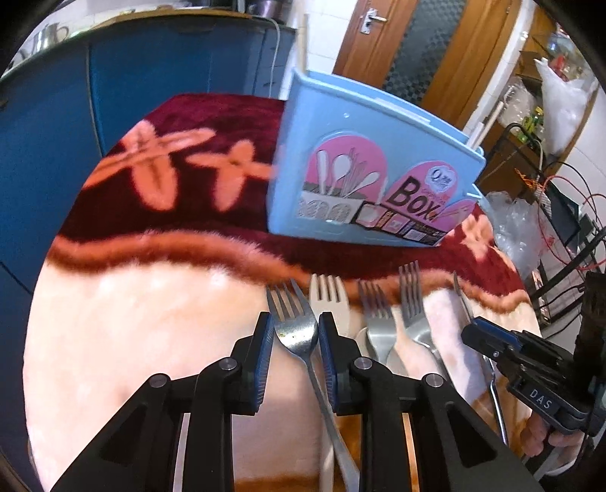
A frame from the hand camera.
The distance between the lens and pixel x=345, y=411 is 66 mm.
The camera's distance to pixel x=433, y=207 comes out to 163 mm.
Measured from the camera, the farther of pixel x=219, y=234 and pixel x=342, y=106 is pixel x=219, y=234.
From where the picture was taken, pixel x=285, y=365 is about 122 mm away.
In this image, the depth of pixel x=330, y=354 is roughly 87 mm.
